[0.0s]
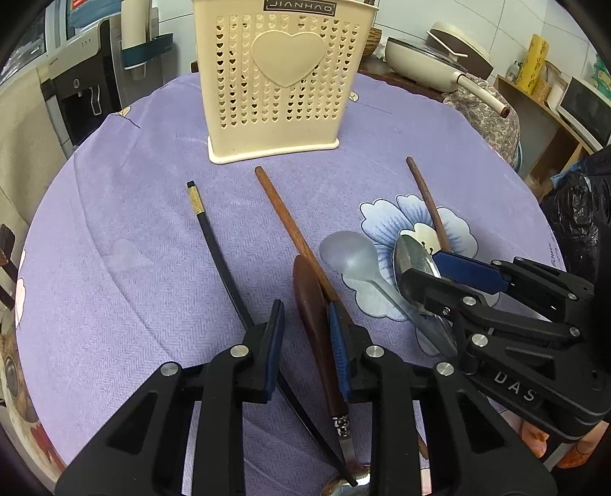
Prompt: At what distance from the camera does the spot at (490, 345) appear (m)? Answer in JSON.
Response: {"answer_m": 0.057}

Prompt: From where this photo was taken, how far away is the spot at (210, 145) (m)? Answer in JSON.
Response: {"answer_m": 0.204}

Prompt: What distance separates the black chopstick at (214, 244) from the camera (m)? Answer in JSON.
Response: {"answer_m": 0.145}

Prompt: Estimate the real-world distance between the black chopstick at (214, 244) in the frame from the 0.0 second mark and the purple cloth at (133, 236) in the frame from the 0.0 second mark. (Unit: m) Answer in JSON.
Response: {"answer_m": 0.069}

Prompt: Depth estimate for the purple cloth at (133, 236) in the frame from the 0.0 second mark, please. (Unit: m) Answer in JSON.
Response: {"answer_m": 0.142}

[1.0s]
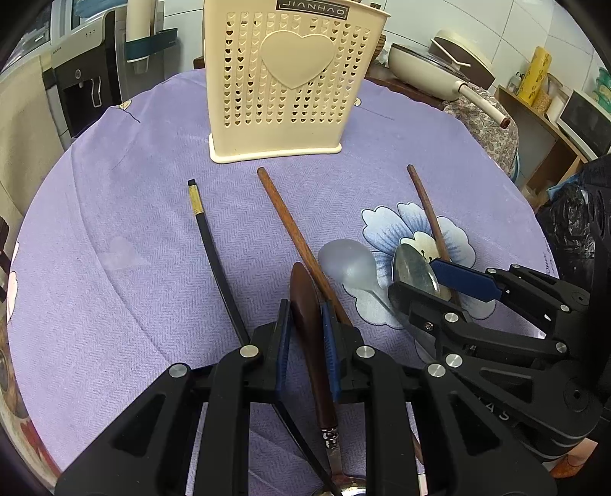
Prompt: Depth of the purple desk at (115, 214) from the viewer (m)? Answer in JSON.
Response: {"answer_m": 0.142}

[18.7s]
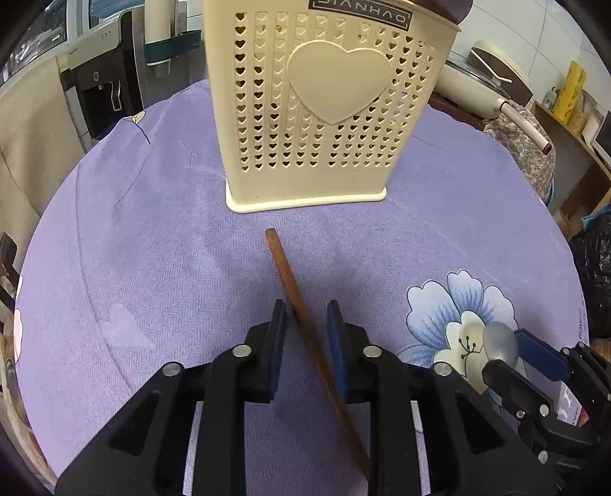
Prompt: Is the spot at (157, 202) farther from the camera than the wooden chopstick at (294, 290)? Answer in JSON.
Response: {"answer": true}

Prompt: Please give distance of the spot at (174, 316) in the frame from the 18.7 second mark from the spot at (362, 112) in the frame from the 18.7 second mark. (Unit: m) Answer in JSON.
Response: {"answer_m": 0.163}

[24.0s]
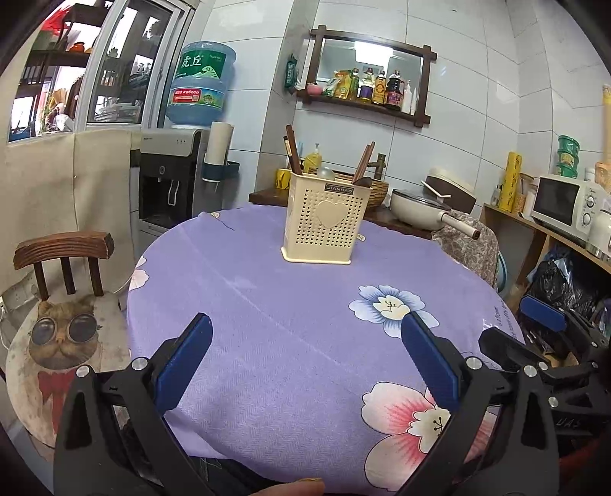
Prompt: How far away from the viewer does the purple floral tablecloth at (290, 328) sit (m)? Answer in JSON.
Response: {"answer_m": 0.258}

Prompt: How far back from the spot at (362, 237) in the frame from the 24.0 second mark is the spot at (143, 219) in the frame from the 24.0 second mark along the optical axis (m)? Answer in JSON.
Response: {"answer_m": 0.250}

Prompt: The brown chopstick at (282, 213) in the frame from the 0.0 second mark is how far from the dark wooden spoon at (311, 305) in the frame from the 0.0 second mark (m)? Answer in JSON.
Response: {"answer_m": 0.072}

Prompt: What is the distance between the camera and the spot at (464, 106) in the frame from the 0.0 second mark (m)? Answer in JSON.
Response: {"answer_m": 0.520}

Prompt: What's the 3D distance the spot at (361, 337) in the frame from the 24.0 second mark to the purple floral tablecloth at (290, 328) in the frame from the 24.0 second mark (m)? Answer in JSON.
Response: {"answer_m": 0.085}

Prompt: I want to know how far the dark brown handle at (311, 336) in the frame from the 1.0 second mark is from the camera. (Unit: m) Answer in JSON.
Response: {"answer_m": 0.113}

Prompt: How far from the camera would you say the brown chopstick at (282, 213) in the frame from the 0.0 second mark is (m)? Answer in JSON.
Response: {"answer_m": 0.165}

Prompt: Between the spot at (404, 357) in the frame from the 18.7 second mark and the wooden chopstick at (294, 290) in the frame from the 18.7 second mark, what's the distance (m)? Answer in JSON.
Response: {"answer_m": 0.077}

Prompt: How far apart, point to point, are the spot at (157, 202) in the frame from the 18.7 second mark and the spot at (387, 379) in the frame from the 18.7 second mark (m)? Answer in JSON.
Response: {"answer_m": 0.195}

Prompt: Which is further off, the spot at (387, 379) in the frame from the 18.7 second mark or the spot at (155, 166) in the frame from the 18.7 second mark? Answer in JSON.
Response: {"answer": "spot at (155, 166) in the frame from the 18.7 second mark"}

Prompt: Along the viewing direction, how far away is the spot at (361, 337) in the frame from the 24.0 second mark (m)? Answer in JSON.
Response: {"answer_m": 0.261}

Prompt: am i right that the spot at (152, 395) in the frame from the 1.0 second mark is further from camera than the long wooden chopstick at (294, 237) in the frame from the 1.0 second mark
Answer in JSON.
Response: {"answer": false}

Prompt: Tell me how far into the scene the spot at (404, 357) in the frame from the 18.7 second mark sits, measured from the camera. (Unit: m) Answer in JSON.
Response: {"answer_m": 0.118}

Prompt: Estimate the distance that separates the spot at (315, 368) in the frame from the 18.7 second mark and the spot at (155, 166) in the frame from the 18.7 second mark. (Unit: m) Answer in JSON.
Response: {"answer_m": 0.225}

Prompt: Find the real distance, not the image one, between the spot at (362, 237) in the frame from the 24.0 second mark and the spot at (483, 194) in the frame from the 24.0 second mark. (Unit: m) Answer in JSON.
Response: {"answer_m": 1.145}

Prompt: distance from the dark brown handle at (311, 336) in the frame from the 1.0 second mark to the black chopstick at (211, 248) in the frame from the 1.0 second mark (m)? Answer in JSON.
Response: {"answer_m": 0.082}

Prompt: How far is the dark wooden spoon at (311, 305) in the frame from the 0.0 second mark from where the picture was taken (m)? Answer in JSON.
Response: {"answer_m": 0.122}

